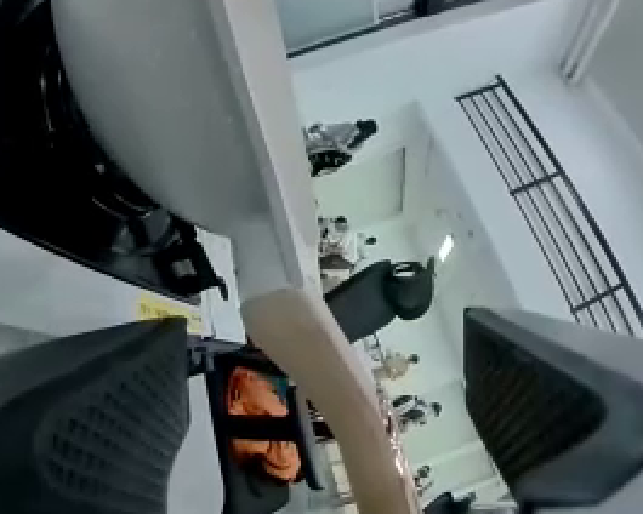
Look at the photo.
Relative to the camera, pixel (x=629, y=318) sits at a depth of 3.11 metres.
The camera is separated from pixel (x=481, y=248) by 3.85 metres.
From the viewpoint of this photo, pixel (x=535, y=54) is 3.57 metres away.
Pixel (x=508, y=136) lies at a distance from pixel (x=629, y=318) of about 2.36 metres.
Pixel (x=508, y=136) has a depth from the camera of 3.77 metres.
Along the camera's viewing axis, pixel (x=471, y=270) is 4.28 metres out.
